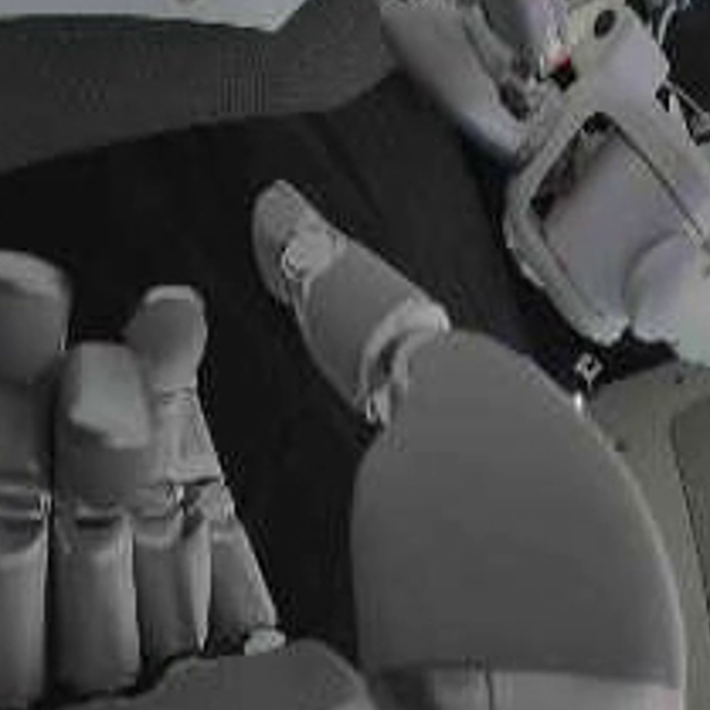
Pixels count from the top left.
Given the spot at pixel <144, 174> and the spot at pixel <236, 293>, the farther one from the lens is the spot at pixel <236, 293>.
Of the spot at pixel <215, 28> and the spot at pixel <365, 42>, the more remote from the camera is the spot at pixel <365, 42>.
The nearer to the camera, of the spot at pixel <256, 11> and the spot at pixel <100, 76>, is the spot at pixel <100, 76>.
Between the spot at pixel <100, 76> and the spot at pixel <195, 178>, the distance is 517 mm.
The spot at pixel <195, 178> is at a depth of 748 mm.
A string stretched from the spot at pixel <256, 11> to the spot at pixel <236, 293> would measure 529 mm.
